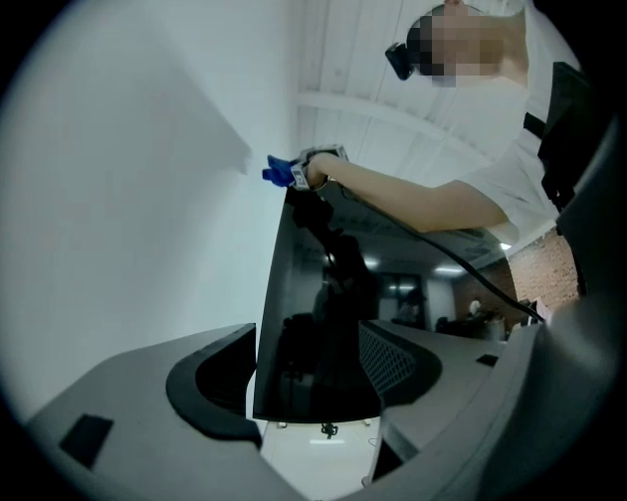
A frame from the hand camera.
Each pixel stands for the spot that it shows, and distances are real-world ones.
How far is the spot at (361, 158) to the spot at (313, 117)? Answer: approx. 0.74 m
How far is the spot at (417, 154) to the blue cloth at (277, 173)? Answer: approx. 1.92 m
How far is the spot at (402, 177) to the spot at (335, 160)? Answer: approx. 1.98 m
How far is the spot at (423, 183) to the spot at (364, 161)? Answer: approx. 0.95 m
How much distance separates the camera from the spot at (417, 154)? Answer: approx. 1.40 m
